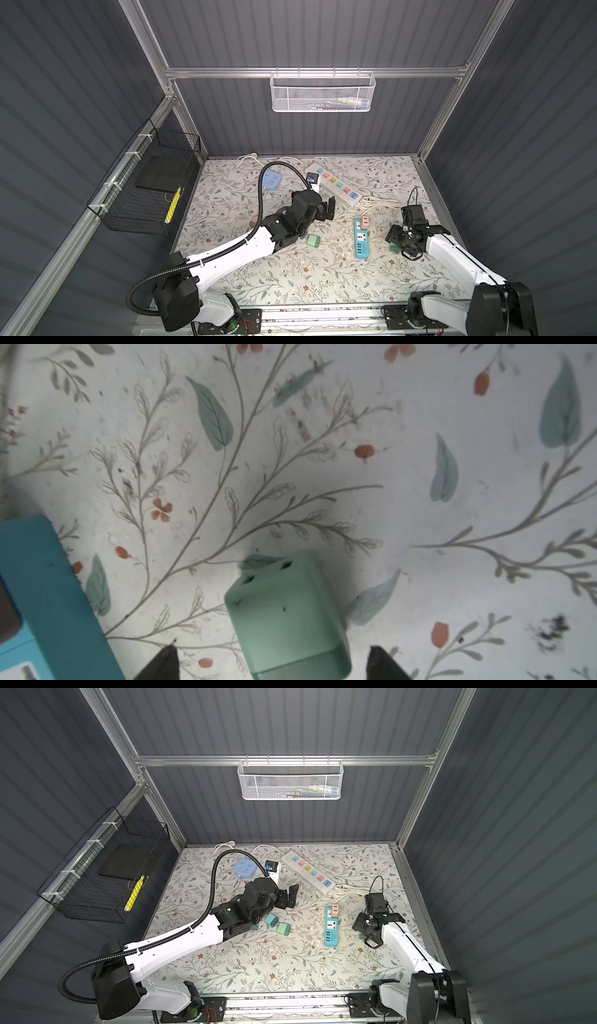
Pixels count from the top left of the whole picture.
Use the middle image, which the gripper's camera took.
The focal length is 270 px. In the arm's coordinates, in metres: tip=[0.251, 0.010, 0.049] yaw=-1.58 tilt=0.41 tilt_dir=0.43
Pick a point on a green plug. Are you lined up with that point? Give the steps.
Green plug: at (287, 626)
Going straight down, the gripper lands at: (275, 639)
Error right in the picture ~ 0.005 m
Error up in the picture ~ 0.005 m
Picture right, in the arm's axes = (cos(yaw), sin(yaw)) = (cos(-1.58), sin(-1.58)) = (-0.009, -1.000)
Picture up, in the arm's axes = (-sin(yaw), cos(yaw)) = (1.000, -0.009)
Move = error right * picture right + error up * picture up = 0.005 * (-0.009, -1.000) + 0.005 * (1.000, -0.009) = (0.005, -0.005) m
Target = tip + move = (0.251, 0.010) + (0.005, -0.005) = (0.256, 0.005) m
Distance to move = sqrt(0.005**2 + (-0.005)**2) = 0.007 m
Lined up (within 0.02 m)? 0.007 < 0.02, so yes
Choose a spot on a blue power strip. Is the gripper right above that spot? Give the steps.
Blue power strip: at (41, 573)
Going straight down, the gripper lands at: (275, 639)
Error right in the picture ~ -0.121 m
Error up in the picture ~ 0.015 m
Picture right, in the arm's axes = (cos(yaw), sin(yaw)) = (cos(-1.58), sin(-1.58)) = (-0.009, -1.000)
Picture up, in the arm's axes = (-sin(yaw), cos(yaw)) = (1.000, -0.009)
Move = error right * picture right + error up * picture up = -0.121 * (-0.009, -1.000) + 0.015 * (1.000, -0.009) = (0.016, 0.121) m
Target = tip + move = (0.251, 0.010) + (0.016, 0.121) = (0.267, 0.131) m
Distance to move = sqrt(0.016**2 + 0.121**2) = 0.122 m
Lined up (within 0.02 m)? 0.122 >= 0.02, so no
